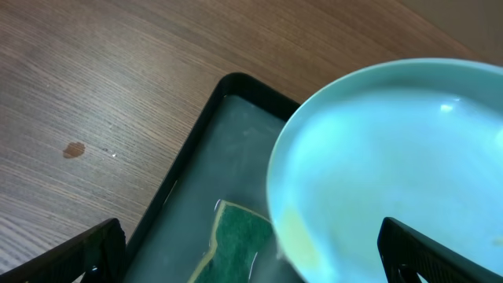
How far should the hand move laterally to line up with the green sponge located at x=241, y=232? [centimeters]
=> Left: 1.0 centimeters
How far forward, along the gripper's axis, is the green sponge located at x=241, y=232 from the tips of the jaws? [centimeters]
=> Around 12.6 centimeters
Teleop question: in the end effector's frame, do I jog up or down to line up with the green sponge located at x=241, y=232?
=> Down
